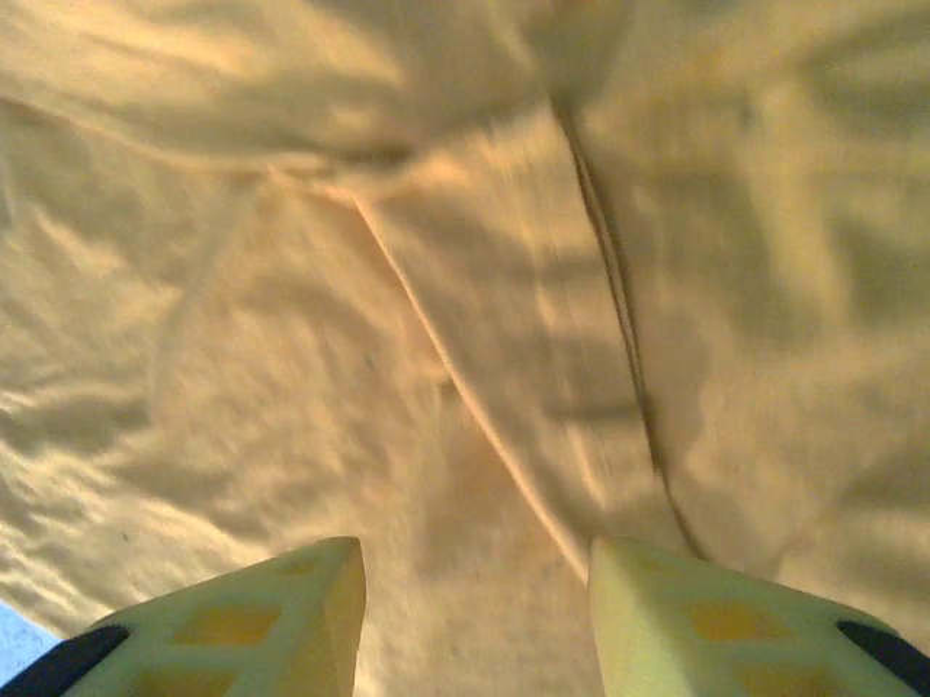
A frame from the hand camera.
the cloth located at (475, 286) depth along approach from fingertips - 4.2 inches
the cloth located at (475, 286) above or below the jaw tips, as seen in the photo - above
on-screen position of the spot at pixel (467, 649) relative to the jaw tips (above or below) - below
